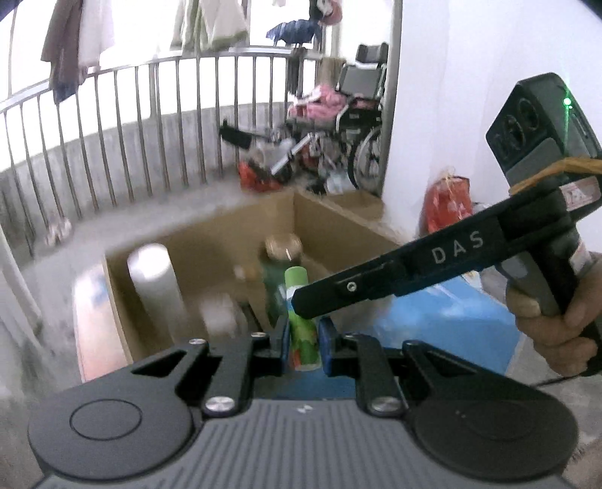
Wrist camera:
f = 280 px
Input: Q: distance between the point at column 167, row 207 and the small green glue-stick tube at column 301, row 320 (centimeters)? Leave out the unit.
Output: 191.2
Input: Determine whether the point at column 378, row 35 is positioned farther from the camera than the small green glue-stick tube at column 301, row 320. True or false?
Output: true
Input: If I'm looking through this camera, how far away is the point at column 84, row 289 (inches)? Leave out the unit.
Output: 15.2
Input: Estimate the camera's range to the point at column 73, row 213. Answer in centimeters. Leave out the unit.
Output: 158.3
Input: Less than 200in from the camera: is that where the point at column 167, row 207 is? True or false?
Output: true
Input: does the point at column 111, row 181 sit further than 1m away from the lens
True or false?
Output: true
